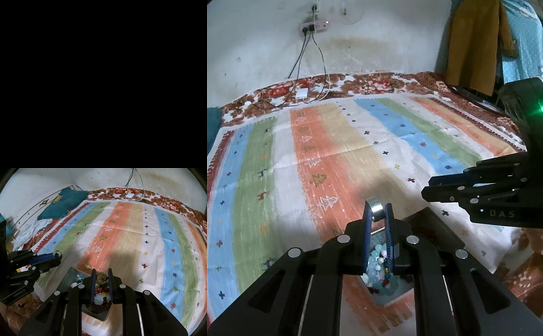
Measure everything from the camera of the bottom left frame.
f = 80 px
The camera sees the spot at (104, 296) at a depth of 20.4 centimetres.
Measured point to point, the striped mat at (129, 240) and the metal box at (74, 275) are 25.0 centimetres apart.
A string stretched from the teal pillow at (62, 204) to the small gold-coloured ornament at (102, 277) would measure 81.5 centimetres.
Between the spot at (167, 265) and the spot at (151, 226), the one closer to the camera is the spot at (167, 265).
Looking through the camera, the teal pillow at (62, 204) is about 60.2 centimetres away.
